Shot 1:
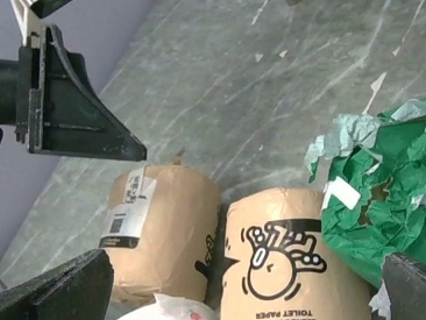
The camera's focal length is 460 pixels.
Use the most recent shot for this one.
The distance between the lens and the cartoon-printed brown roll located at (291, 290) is 277 millimeters.
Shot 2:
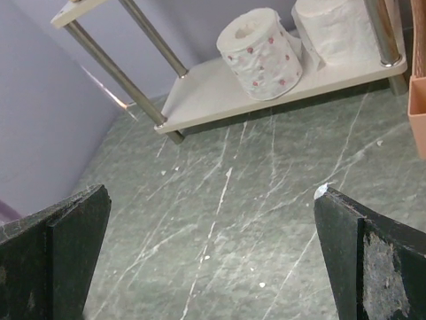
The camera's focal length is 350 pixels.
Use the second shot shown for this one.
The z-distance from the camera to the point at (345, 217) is 114 millimeters.
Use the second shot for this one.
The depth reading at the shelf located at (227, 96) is 687 millimeters.
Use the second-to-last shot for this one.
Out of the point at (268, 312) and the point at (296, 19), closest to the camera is the point at (268, 312).
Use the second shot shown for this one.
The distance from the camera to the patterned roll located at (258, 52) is 533 millimeters.
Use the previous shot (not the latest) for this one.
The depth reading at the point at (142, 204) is 416 millimeters.
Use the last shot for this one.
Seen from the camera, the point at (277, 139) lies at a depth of 630 millimeters.
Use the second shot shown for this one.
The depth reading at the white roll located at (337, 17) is 494 millimeters.
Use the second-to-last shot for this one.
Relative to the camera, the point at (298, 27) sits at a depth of 547 millimeters.
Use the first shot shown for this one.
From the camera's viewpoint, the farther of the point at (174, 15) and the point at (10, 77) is the point at (174, 15).
